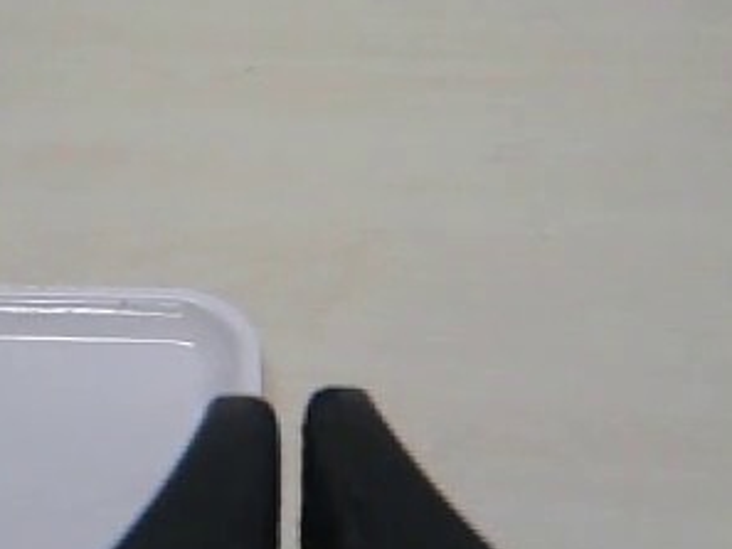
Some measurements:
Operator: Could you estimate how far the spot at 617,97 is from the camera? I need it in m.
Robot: Roughly 0.57 m.
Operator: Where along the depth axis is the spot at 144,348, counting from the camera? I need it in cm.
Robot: Roughly 41 cm.
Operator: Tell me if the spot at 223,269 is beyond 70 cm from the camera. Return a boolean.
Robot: False
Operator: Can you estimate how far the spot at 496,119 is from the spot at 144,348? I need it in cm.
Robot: Roughly 21 cm.
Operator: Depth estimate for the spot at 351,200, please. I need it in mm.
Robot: Roughly 484 mm.
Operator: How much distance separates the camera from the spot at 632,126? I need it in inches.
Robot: Roughly 21 in.
